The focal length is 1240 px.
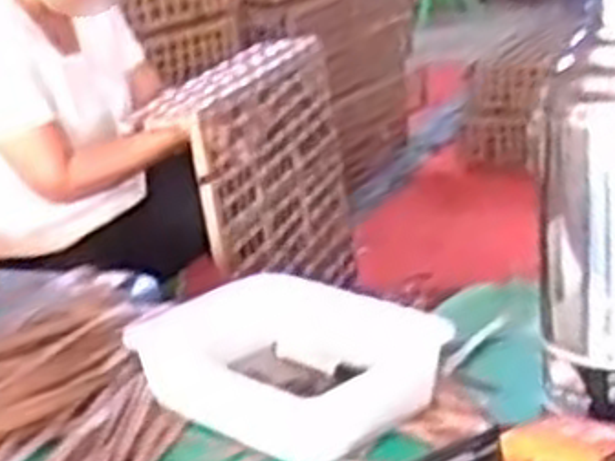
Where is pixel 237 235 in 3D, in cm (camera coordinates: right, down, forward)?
(-10.6, 0.7, 187.0)

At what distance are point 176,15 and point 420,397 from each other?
1.651 metres

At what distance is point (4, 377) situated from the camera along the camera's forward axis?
114.3cm

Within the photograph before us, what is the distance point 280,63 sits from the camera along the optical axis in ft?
6.740

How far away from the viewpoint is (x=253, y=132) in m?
1.928

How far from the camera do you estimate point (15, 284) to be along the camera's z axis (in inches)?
57.99

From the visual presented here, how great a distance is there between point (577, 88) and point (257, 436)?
398 millimetres

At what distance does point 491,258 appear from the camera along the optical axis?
99.34 inches

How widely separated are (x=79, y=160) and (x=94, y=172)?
0.033 metres

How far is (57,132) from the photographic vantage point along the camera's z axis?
1.894 metres

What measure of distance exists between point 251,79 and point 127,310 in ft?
2.072

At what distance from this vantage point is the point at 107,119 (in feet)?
6.256

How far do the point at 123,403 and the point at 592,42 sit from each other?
1.706 ft

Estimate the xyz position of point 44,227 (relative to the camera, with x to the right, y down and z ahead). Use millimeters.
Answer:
(-411, -5, 1916)

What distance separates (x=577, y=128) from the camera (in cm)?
104.0

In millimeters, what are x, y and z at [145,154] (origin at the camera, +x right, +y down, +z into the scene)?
(-238, -112, 1818)

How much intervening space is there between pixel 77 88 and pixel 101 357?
2.609 feet

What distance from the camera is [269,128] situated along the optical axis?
1987 mm
